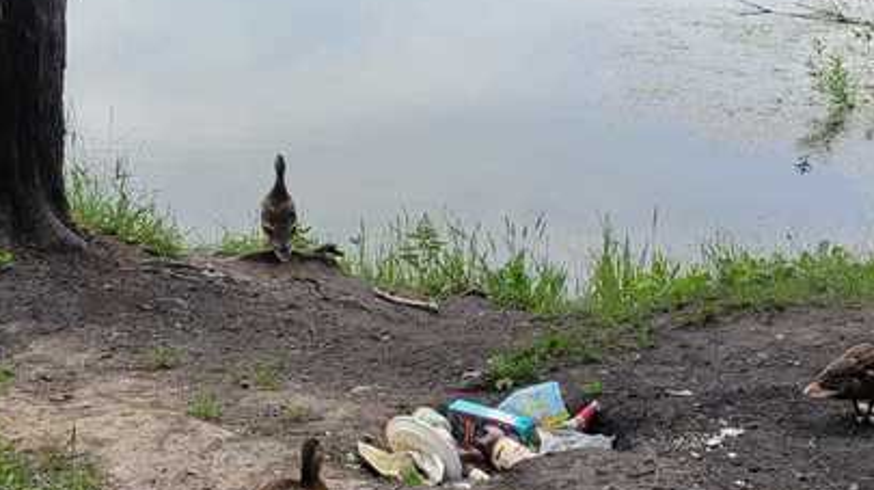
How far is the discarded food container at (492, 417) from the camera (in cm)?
540.2
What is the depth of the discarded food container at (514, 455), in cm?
510.0
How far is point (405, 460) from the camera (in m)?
4.930
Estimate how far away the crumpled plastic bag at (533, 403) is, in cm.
555.1
